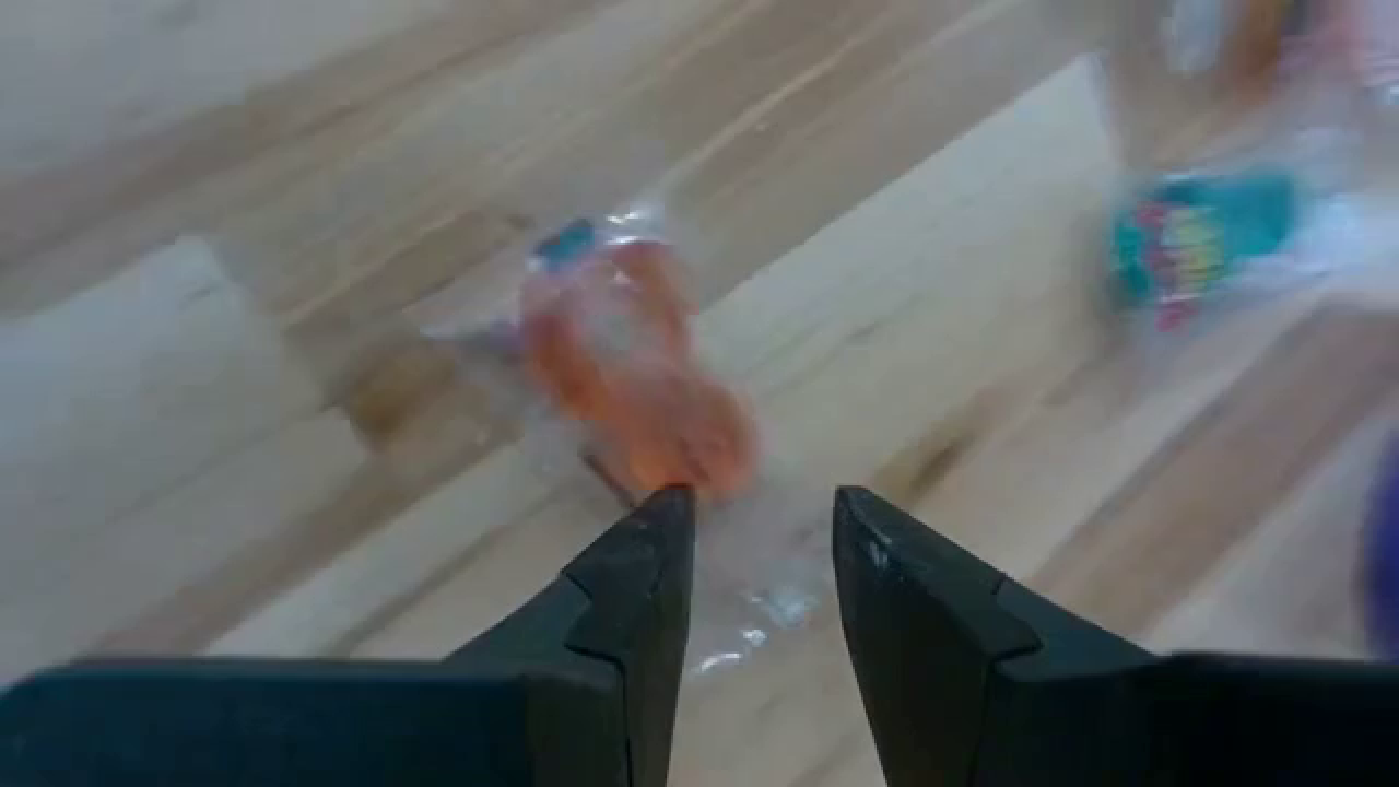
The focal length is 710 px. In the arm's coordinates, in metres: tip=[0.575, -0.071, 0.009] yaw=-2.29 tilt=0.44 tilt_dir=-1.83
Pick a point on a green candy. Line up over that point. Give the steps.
Green candy: pixel (1194, 230)
Where the gripper would land: (739, 502)
Offset right in the image ≈ 0.090 m
Offset up in the image ≈ 0.047 m
Image right, in the arm's axes = (cos(yaw), sin(yaw)) = (cos(-2.29), sin(-2.29)) = (-0.659, -0.752)
Image up, in the arm's axes = (-sin(yaw), cos(yaw)) = (0.752, -0.659)
Move = offset right · image right + offset up · image up = 0.090 · (-0.659, -0.752) + 0.047 · (0.752, -0.659) = (-0.024, -0.099) m
New position = tip + move = (0.575, -0.071) + (-0.024, -0.099) = (0.551, -0.170) m
Length of the move = √((-0.024)² + (-0.099)²) = 0.102 m
Lined up already (within 0.02 m)? 0.102 ≥ 0.02, so no
